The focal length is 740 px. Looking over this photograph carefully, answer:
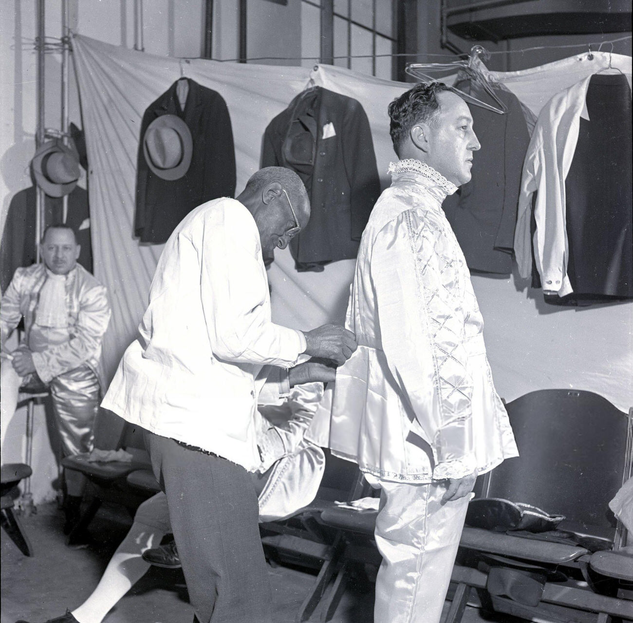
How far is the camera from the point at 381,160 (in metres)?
2.64

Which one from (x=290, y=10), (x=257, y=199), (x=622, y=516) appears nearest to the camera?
(x=257, y=199)

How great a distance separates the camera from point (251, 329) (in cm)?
179

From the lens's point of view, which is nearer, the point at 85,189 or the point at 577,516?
the point at 577,516

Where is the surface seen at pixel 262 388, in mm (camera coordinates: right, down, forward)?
(-161, 231, 2195)

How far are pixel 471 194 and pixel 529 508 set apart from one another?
106 centimetres

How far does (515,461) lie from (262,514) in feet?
2.96

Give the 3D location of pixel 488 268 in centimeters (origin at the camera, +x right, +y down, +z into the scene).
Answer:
(57, -14, 245)

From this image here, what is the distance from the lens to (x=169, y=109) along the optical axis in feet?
9.86

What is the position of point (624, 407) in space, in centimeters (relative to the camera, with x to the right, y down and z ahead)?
(97, 30, 232)

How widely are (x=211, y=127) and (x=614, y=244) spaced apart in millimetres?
1601

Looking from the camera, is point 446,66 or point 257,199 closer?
point 257,199

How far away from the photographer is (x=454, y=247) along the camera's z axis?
1935mm

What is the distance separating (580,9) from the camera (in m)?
2.41

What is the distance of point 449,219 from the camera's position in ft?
8.16

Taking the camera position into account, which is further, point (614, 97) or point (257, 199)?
point (614, 97)

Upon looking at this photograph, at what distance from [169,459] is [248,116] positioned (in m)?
1.60

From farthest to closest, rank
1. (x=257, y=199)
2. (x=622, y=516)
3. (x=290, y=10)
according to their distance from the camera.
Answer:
(x=290, y=10)
(x=622, y=516)
(x=257, y=199)

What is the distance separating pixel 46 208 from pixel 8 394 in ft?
2.46

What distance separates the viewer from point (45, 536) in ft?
9.81

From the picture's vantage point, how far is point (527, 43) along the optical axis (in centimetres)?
243

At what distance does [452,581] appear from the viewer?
100 inches

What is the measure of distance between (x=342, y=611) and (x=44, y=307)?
64.0 inches
